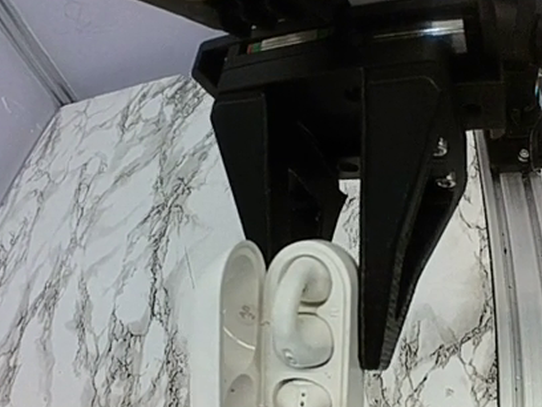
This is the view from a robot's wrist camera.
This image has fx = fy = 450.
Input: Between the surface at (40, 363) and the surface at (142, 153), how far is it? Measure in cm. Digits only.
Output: 30.0
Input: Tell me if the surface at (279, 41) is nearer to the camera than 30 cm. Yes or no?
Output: Yes
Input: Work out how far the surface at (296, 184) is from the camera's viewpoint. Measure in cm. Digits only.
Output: 14.3
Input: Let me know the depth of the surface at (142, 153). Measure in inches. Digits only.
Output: 23.2
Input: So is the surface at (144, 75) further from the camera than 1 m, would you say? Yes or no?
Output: No
